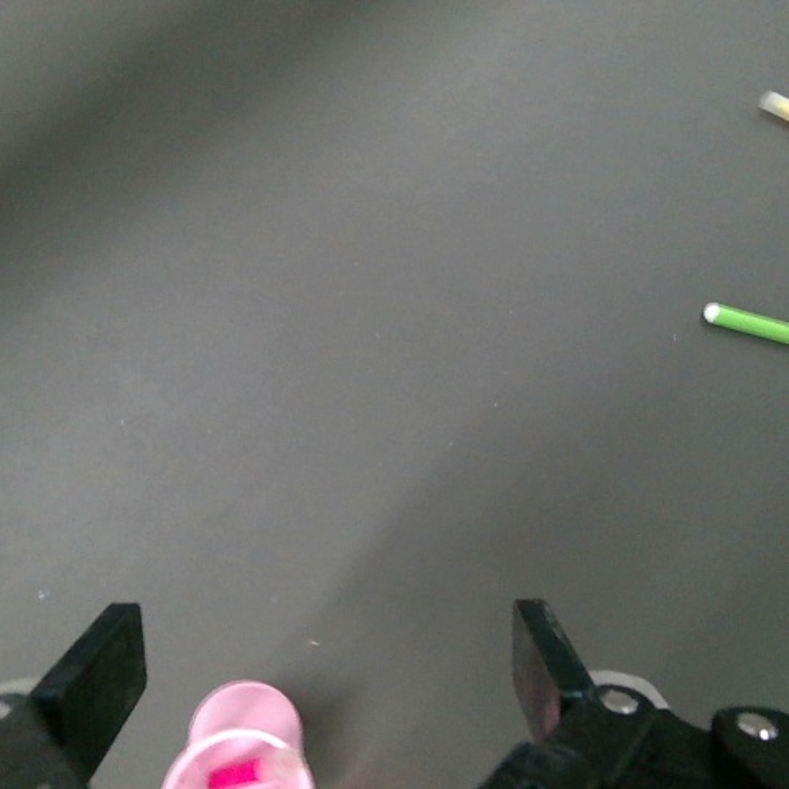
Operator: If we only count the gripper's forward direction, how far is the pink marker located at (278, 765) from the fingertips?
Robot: 0.222 metres
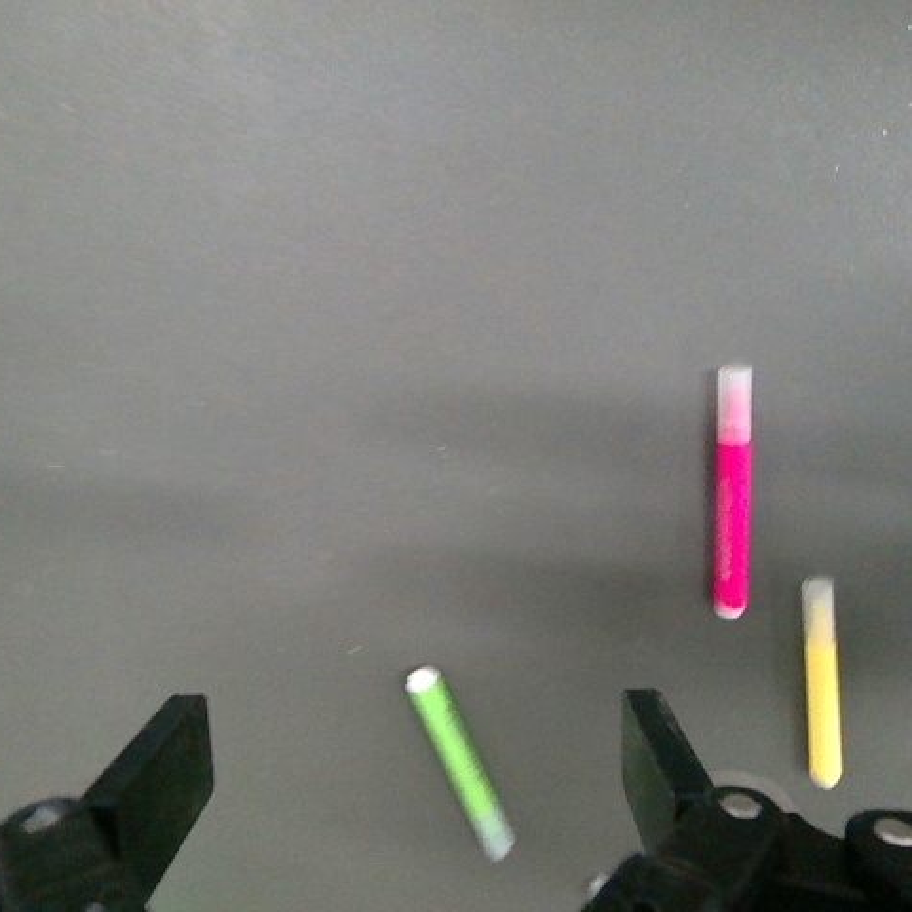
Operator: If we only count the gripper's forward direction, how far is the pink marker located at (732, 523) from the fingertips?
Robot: 0.209 metres
